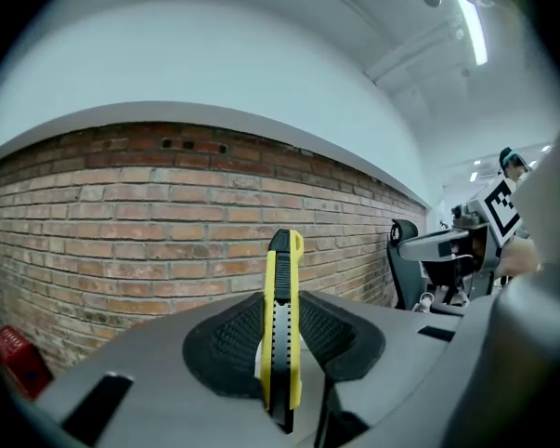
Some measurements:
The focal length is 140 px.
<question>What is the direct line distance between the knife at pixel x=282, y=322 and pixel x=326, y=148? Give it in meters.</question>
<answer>0.601</answer>
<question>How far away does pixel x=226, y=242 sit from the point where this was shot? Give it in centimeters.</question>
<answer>41.6</answer>
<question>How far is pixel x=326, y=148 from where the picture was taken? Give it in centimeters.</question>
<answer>51.7</answer>
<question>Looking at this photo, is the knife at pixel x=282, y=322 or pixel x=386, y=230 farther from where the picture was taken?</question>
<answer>pixel x=386, y=230</answer>
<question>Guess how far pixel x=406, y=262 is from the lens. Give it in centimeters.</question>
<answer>70.4</answer>
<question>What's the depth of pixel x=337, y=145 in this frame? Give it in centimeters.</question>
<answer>49.2</answer>
